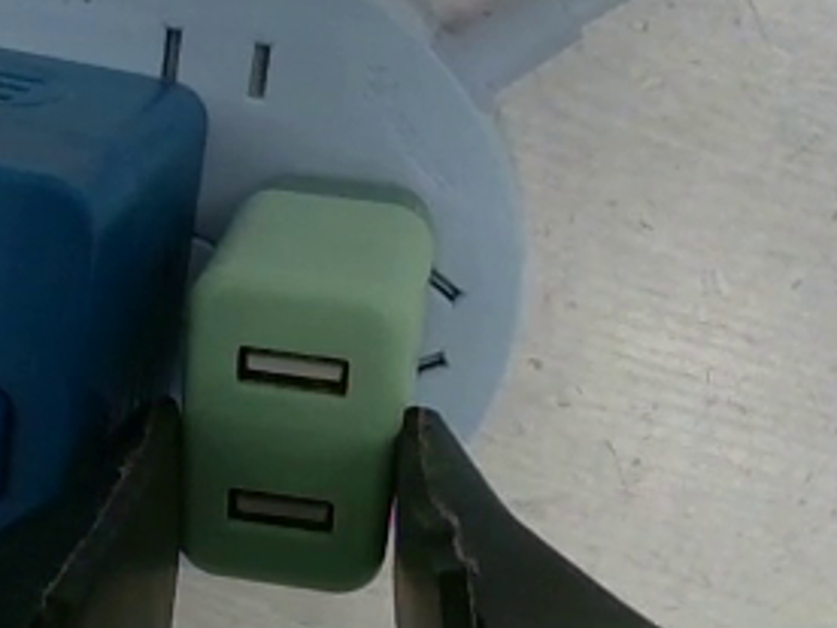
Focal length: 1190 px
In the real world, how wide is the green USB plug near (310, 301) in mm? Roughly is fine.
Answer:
26
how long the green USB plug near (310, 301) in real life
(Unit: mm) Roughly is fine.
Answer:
51
